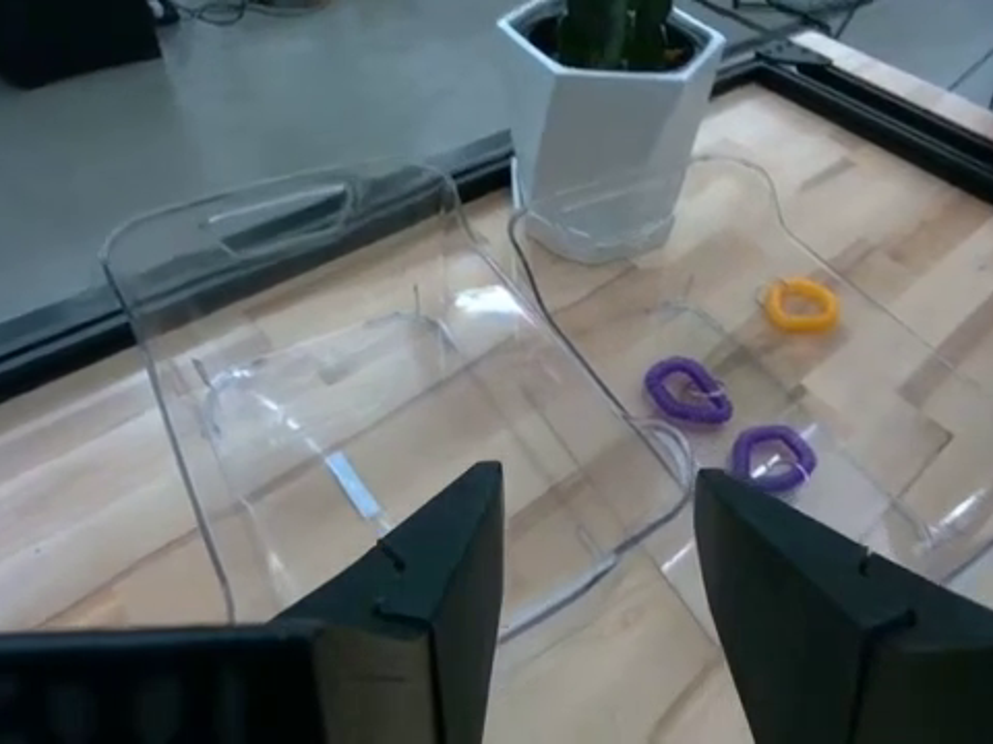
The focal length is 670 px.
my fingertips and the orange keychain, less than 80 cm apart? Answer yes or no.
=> yes
